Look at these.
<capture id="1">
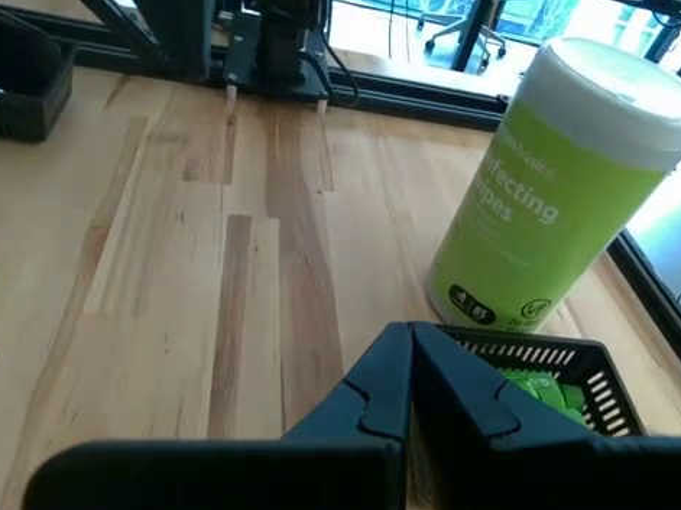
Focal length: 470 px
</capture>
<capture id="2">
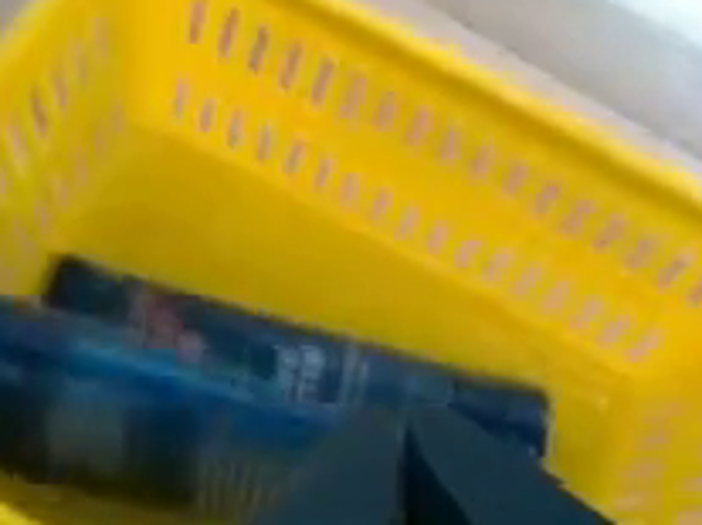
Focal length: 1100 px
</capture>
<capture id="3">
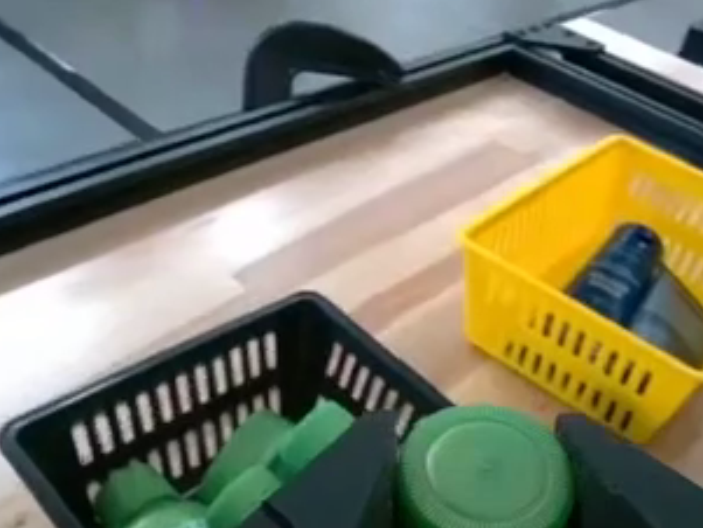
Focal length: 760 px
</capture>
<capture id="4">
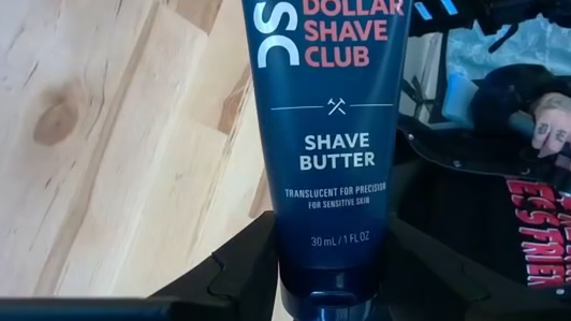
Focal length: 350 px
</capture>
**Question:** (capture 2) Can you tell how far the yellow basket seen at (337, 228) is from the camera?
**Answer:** approximately 0.244 metres

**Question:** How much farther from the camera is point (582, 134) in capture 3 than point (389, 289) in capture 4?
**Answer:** 0.439 metres

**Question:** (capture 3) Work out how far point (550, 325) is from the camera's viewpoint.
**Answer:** approximately 0.292 metres

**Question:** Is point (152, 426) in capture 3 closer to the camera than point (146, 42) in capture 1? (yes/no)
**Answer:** yes

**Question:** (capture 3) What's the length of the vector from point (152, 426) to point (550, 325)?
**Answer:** approximately 0.152 metres

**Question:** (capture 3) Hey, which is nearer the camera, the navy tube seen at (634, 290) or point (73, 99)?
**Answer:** the navy tube seen at (634, 290)

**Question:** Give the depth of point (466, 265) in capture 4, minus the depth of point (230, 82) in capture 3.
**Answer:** -2.437 metres

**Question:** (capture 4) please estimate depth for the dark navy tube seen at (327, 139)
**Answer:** approximately 0.078 metres

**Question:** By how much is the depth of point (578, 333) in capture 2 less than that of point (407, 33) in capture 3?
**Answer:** 2.752 metres

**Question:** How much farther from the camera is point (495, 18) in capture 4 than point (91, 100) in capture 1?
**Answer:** 0.089 metres

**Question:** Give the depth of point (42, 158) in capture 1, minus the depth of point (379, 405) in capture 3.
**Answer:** 0.172 metres

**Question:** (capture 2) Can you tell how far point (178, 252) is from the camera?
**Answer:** approximately 0.235 metres

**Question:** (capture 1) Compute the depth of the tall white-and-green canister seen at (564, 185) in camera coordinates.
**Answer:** approximately 0.264 metres

